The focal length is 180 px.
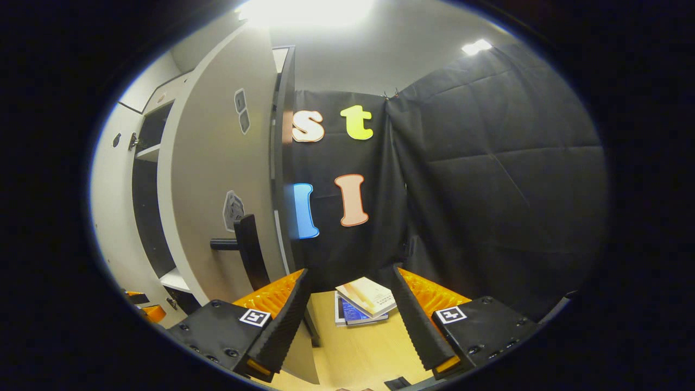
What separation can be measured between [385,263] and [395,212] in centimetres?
36.9

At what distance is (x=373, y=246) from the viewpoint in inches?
39.99

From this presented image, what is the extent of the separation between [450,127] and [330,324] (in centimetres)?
108.2

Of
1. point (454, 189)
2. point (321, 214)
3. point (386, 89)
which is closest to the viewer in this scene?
point (454, 189)

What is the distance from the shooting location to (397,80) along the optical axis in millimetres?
1006

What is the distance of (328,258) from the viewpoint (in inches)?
34.09

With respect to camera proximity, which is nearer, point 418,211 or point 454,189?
point 454,189

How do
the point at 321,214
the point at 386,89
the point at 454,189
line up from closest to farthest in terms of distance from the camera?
the point at 454,189
the point at 321,214
the point at 386,89

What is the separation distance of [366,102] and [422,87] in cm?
41.9

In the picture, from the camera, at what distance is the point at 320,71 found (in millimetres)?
946

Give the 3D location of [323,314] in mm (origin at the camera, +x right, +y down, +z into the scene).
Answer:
(-110, 586, 612)

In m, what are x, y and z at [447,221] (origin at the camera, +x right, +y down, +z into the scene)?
(0.466, 0.120, 0.710)

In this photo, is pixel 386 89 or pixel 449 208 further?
pixel 386 89

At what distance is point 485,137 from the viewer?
0.46m

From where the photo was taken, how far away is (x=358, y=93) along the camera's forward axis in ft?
3.29

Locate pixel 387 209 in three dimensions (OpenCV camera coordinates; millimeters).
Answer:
(242, 72, 1017)

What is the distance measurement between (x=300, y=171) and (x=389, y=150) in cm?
57.0

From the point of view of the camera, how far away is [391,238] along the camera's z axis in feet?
3.28

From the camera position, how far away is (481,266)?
1.676 ft

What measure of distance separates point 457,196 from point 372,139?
0.63 metres

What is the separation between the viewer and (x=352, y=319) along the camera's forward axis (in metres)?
0.52

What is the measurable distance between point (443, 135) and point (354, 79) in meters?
0.87

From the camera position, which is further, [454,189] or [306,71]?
[306,71]
